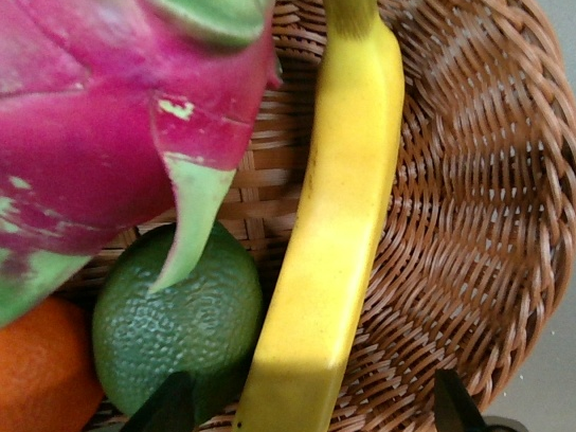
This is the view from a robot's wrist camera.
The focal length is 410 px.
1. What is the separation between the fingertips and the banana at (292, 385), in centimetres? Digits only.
1.8
